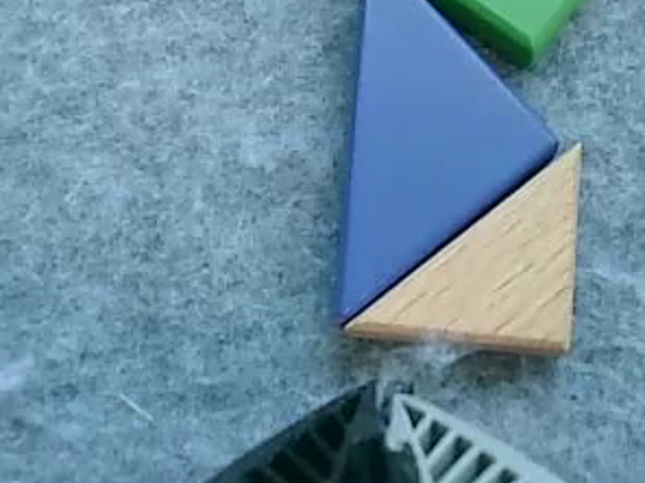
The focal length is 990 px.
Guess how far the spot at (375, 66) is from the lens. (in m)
0.15
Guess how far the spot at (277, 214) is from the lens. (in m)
0.15
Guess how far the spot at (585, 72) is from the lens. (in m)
0.16
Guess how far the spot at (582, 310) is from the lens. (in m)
0.15
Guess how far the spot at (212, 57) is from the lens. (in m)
0.16
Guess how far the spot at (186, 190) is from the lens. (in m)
0.15
